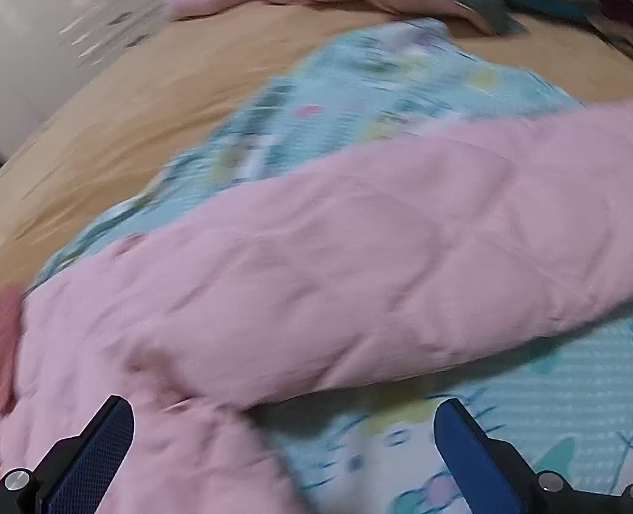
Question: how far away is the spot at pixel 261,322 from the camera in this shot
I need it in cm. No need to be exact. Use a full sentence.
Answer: From the viewpoint of this photo, the spot at pixel 261,322 is 17cm away.

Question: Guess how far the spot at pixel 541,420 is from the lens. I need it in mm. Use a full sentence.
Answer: The spot at pixel 541,420 has a depth from the camera of 138mm.

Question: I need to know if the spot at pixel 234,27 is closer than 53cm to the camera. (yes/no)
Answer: No

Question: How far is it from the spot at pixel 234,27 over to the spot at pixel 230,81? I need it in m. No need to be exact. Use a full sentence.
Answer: distance from the spot at pixel 234,27 to the spot at pixel 230,81 is roughly 0.40m

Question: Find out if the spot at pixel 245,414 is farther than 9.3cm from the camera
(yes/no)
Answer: Yes

